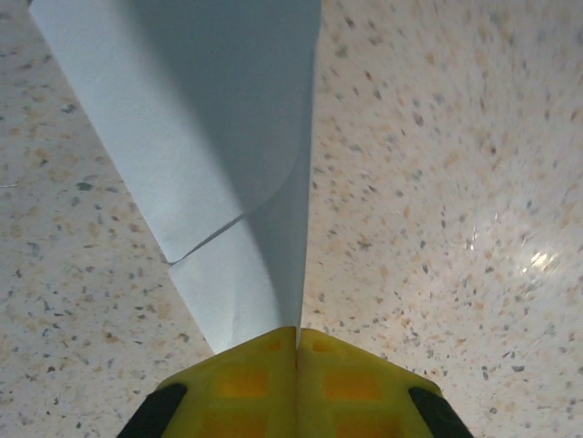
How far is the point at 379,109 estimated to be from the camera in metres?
0.119

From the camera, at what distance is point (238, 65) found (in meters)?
0.120

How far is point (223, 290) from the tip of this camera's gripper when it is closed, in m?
0.038

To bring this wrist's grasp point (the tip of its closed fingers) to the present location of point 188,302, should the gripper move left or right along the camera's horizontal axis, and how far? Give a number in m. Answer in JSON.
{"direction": "left", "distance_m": 0.036}

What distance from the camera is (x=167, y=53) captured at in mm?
120

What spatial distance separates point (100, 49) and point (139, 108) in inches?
0.92

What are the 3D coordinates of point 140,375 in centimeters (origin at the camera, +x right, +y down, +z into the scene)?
(-5.2, 5.4, 12.0)

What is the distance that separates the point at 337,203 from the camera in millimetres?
120

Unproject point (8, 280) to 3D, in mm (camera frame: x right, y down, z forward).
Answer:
(-96, 21, 119)

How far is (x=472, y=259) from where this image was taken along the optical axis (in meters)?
0.121

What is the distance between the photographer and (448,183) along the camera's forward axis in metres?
0.120

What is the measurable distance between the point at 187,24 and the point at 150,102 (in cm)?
2.9

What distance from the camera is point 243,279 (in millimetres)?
121

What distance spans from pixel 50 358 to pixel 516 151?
0.174m

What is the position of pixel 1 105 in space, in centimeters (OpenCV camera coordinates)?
(-9.7, -3.8, 11.7)

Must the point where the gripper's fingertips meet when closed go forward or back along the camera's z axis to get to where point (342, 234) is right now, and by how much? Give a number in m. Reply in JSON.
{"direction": "forward", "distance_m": 0.027}

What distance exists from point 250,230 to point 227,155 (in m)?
0.027

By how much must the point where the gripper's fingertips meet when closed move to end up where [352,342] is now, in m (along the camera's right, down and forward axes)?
(0.020, 0.008, 0.028)

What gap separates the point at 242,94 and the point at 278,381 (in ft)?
0.302

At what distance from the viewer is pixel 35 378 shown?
0.120 meters

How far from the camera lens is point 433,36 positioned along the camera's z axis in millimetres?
119

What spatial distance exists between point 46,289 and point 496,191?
0.157m

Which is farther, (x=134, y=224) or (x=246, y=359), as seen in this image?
(x=134, y=224)

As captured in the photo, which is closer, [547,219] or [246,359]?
[246,359]

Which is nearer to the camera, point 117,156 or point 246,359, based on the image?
point 246,359
